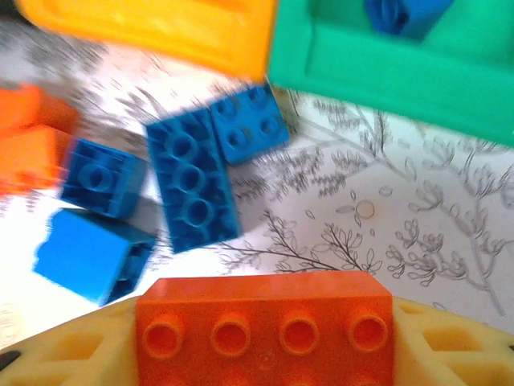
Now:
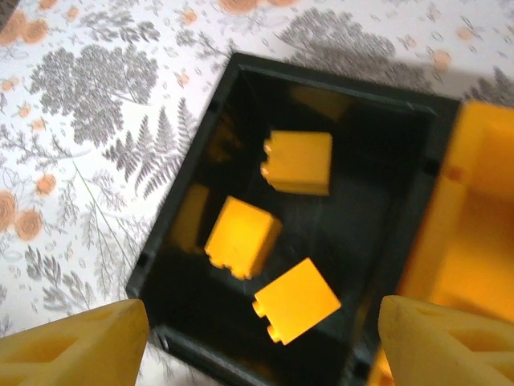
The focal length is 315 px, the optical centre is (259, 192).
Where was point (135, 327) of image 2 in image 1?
on the gripper
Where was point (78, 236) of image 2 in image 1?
out of view
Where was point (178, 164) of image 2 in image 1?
out of view
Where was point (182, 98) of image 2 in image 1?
out of view
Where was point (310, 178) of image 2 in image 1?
out of view
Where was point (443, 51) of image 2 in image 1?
out of view
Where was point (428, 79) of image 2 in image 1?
out of view
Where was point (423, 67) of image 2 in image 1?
out of view
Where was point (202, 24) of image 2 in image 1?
out of view
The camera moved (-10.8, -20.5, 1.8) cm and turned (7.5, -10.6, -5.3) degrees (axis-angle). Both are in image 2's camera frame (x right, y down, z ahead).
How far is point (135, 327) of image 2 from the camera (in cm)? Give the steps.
Match in image 1: it moves with the camera, so can't triangulate
Estimated depth ≈ 8.6 cm
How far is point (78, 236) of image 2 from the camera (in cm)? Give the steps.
Match in image 1: out of view, so can't triangulate
Estimated depth ≈ 26.8 cm
